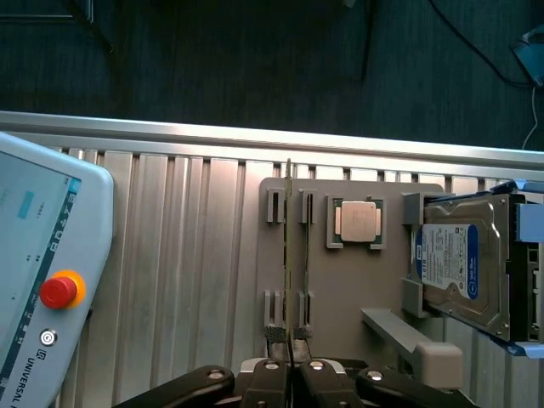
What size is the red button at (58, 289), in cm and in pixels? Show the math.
Real span ~ 2.9 cm
Opposite edges: (58, 277), (58, 308)
Span in the image = 308 - 277 = 31 px
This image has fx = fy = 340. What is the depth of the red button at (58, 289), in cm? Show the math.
Depth = focal length * real span / span in the image = 340 * 2.9 / 31 = 31.8 cm
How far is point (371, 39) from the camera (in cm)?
129.7
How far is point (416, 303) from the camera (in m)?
0.340
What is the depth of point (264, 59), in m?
1.260
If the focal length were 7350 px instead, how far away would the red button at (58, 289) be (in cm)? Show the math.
Depth = focal length * real span / span in the image = 7350 * 2.9 / 31 = 687.6 cm
